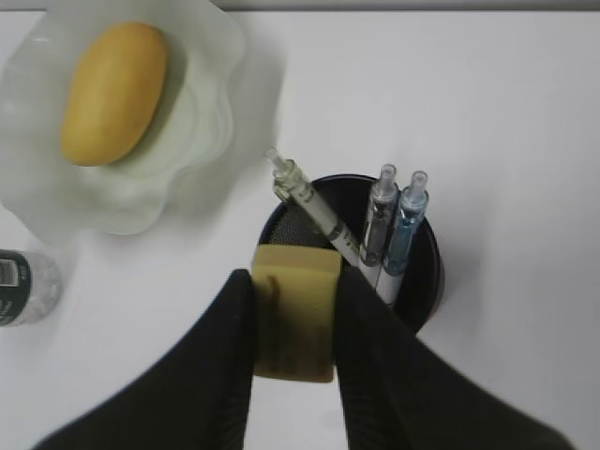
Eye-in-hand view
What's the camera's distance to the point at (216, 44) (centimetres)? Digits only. 33.9
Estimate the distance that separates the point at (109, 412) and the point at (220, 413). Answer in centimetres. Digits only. 1.5
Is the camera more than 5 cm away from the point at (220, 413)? yes
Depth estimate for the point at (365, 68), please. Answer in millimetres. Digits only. 326
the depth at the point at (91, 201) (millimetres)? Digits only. 365
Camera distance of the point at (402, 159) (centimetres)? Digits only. 30.4
